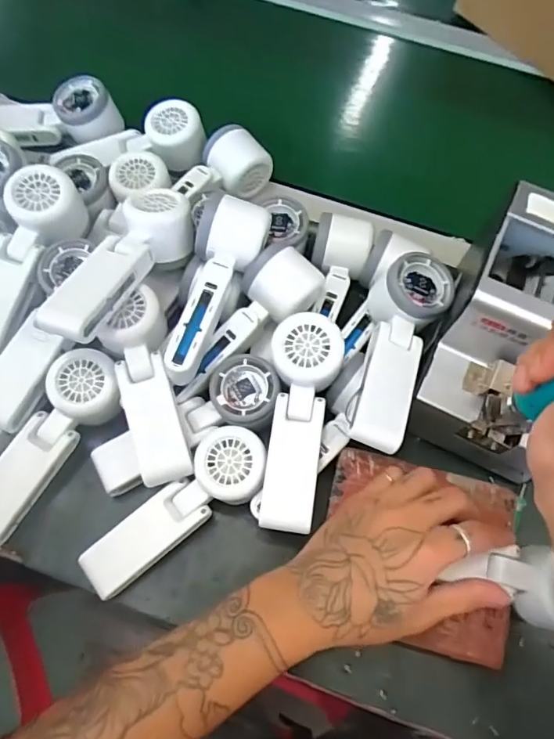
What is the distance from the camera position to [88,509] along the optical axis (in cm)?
40.9

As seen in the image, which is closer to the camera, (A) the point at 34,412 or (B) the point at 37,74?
(A) the point at 34,412

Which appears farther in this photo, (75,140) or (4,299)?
(75,140)

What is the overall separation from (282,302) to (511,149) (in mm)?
633

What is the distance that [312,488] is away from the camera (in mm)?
380

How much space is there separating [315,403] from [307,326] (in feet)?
0.200

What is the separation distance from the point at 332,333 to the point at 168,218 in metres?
0.172

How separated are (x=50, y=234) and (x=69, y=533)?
251 mm

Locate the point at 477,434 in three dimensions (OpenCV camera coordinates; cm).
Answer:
(15.8, 5.1, 39.6)

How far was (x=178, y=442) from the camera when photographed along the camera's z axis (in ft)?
1.307

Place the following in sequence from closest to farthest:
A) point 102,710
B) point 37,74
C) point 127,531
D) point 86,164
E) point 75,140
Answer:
point 102,710 < point 127,531 < point 86,164 < point 75,140 < point 37,74

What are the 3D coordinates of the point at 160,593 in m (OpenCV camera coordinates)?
(-0.093, 0.179, 0.404)

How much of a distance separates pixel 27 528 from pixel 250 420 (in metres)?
0.203

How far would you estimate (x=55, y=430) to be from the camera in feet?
1.372

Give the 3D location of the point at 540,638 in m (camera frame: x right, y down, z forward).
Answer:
(0.209, 0.213, 0.398)

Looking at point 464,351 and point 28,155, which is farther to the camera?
point 28,155

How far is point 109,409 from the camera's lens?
414 mm

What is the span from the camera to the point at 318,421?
0.395 m

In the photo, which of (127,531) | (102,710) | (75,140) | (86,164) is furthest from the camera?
(75,140)

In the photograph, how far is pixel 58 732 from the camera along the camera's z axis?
29.7cm

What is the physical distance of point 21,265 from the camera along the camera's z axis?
0.425 meters

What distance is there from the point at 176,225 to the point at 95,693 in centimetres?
34.8

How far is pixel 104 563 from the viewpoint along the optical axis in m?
0.387
